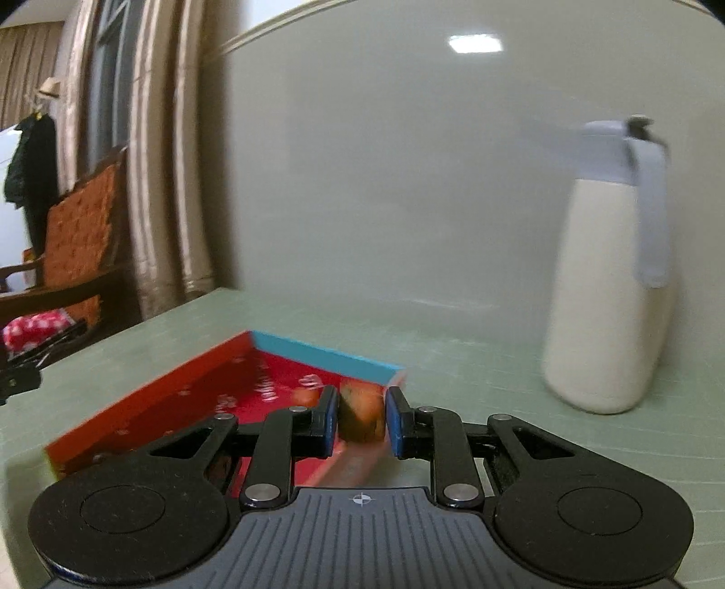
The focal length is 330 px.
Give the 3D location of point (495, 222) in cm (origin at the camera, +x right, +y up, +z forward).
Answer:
(17.5, 11.7, 40.2)

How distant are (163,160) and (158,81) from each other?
0.182 m

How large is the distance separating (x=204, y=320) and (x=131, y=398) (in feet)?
0.994

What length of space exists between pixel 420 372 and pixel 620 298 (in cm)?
22.0

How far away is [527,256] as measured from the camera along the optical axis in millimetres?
393

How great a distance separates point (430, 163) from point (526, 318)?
245mm

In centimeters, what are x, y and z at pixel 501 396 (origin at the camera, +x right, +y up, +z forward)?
(14.0, -8.2, 30.8)

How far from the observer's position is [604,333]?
23.1cm

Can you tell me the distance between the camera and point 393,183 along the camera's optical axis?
1.501ft

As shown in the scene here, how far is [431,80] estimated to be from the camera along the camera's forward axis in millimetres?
376

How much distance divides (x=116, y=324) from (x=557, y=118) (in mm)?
976

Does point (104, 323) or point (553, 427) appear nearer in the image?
point (553, 427)

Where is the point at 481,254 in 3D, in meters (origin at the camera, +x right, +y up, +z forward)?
(0.162, 0.078, 0.426)

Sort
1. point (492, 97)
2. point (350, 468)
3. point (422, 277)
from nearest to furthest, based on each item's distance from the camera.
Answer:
point (350, 468), point (492, 97), point (422, 277)

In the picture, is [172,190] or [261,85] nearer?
[261,85]

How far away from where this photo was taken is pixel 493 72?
1.082 ft

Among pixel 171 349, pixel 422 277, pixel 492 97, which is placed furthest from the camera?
pixel 422 277

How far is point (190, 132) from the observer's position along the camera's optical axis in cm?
54.9

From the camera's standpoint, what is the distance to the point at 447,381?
0.340 meters

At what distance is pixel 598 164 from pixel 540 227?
16.5 cm

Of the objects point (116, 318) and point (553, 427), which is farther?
point (116, 318)

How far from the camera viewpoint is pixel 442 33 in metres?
0.338

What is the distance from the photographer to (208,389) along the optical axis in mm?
287
